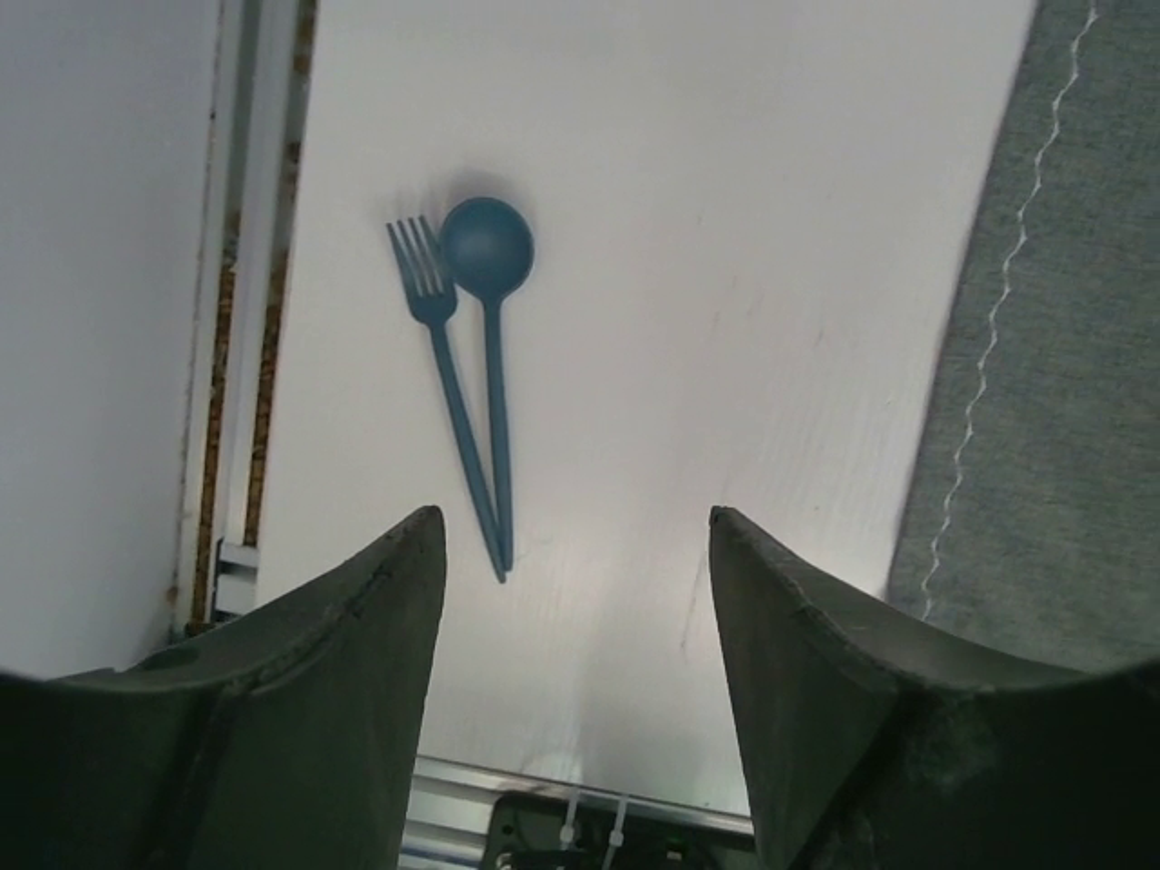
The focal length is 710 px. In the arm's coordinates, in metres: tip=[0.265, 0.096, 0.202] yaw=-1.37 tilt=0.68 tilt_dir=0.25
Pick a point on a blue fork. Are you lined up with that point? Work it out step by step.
Blue fork: pixel (428, 289)
Going straight down, the gripper lands at: (594, 395)
Offset right in the image ≈ -0.075 m
Offset up in the image ≈ 0.051 m
Image right, in the arm's axes = (cos(yaw), sin(yaw)) = (cos(-1.37), sin(-1.37)) = (0.199, -0.980)
Image up, in the arm's axes = (-sin(yaw), cos(yaw)) = (0.980, 0.199)
Move = offset right × image right + offset up × image up = -0.075 × (0.199, -0.980) + 0.051 × (0.980, 0.199) = (0.035, 0.084) m
New position = tip + move = (0.265, 0.096) + (0.035, 0.084) = (0.300, 0.180) m
Length of the move = √(0.035² + 0.084²) = 0.091 m
Lined up (within 0.02 m)? 0.091 ≥ 0.02, so no
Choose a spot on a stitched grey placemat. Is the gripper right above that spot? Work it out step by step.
Stitched grey placemat: pixel (1028, 542)
Going straight down, the gripper lands at: (594, 395)
Offset right in the image ≈ 0.218 m
Offset up in the image ≈ -0.074 m
Image right, in the arm's axes = (cos(yaw), sin(yaw)) = (cos(-1.37), sin(-1.37)) = (0.199, -0.980)
Image up, in the arm's axes = (-sin(yaw), cos(yaw)) = (0.980, 0.199)
Move = offset right × image right + offset up × image up = 0.218 × (0.199, -0.980) + (-0.074) × (0.980, 0.199) = (-0.029, -0.228) m
New position = tip + move = (0.265, 0.096) + (-0.029, -0.228) = (0.236, -0.132) m
Length of the move = √((-0.029)² + (-0.228)²) = 0.230 m
Lined up (within 0.02 m)? 0.230 ≥ 0.02, so no
